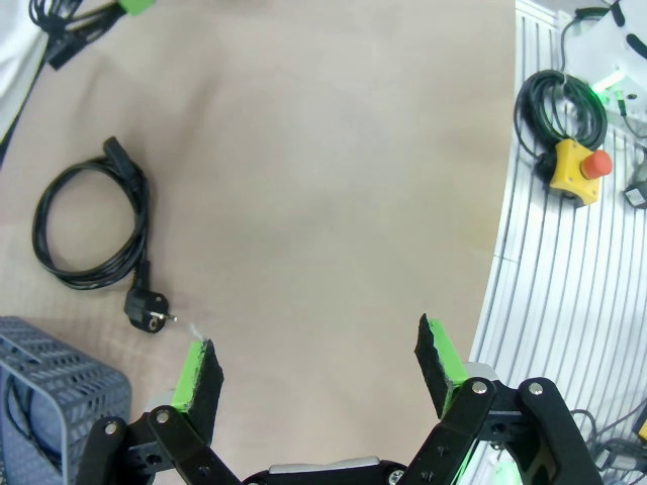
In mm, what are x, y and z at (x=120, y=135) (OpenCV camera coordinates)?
(-219, -120, 341)

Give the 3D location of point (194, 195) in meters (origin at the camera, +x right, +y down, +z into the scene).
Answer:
(-0.124, -0.050, 0.334)

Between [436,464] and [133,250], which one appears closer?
[436,464]

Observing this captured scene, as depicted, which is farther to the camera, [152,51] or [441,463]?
[152,51]

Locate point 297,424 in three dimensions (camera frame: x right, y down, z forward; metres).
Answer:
(-0.024, 0.164, 0.313)

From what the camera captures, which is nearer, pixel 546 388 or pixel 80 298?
pixel 546 388

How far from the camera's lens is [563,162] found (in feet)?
1.454

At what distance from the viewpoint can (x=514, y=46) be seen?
356 millimetres

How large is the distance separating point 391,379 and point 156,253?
0.826 ft

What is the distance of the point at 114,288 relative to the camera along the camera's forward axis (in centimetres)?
32.5

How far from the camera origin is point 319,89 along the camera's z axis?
345mm

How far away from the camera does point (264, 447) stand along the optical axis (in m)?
0.310

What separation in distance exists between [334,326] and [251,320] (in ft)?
0.246

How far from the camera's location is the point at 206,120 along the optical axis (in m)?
0.342

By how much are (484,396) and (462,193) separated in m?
0.281

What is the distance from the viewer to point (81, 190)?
33.5 centimetres

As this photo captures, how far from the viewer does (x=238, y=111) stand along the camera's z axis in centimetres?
34.3

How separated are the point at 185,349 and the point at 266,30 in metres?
0.343

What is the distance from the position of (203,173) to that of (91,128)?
0.160m

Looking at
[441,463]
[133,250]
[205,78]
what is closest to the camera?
[441,463]

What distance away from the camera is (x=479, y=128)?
343 millimetres

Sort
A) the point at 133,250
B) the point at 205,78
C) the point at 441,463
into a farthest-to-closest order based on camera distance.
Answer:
1. the point at 205,78
2. the point at 133,250
3. the point at 441,463

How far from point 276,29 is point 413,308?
1.070 feet
